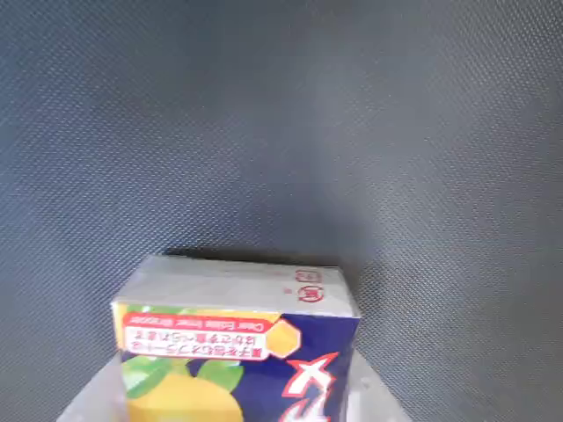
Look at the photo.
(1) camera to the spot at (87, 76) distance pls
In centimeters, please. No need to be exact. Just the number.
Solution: 11
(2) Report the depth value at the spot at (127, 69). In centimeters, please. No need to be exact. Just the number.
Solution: 11
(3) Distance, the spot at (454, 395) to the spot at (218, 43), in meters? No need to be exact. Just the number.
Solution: 0.13
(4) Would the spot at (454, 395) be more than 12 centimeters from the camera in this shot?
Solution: Yes.
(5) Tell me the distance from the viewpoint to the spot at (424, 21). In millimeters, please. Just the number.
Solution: 107
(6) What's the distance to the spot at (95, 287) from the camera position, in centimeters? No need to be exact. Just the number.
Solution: 12
